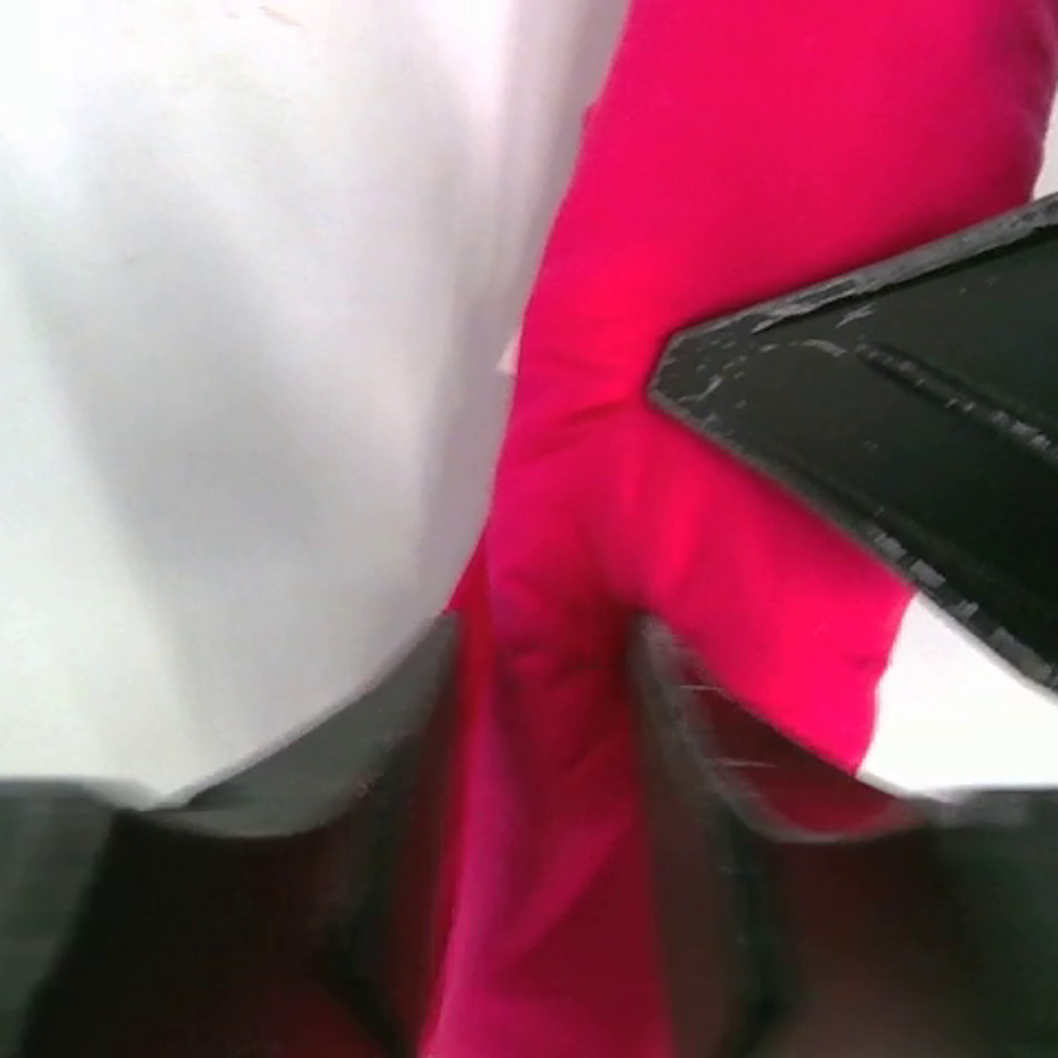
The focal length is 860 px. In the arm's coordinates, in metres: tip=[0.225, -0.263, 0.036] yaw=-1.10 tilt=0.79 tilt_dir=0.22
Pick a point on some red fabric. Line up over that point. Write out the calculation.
Red fabric: at (776, 144)
Spot straight below the gripper: (545, 638)
Gap right in the picture ≈ 0.037 m
Gap up in the picture ≈ 0.082 m
Picture right, in the arm's axes = (cos(yaw), sin(yaw)) = (cos(-1.10), sin(-1.10)) = (0.454, -0.891)
Picture up, in the arm's axes = (-sin(yaw), cos(yaw)) = (0.891, 0.454)
Move = gap right × picture right + gap up × picture up = 0.037 × (0.454, -0.891) + 0.082 × (0.891, 0.454) = (0.090, 0.004) m
New position = tip + move = (0.225, -0.263) + (0.090, 0.004) = (0.315, -0.259) m
Distance to move = √(0.090² + 0.004²) = 0.090 m
Lined up before the move (within 0.02 m)? 0.090 ≥ 0.02, so no
